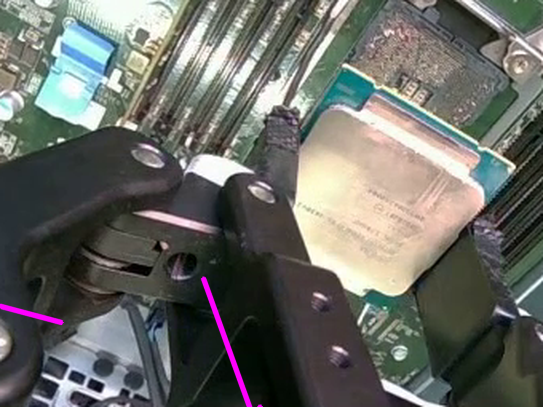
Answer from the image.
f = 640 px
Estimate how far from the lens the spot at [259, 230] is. 3.9 inches
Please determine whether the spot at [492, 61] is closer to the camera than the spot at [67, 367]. yes
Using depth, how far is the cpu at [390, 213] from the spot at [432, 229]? 0.4 inches
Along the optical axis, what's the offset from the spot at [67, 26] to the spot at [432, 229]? -3.0 inches
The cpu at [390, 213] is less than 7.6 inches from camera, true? yes
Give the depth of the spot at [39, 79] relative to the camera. 9.4 inches
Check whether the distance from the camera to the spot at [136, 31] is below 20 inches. yes
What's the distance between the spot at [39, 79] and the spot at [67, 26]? 1.0 inches
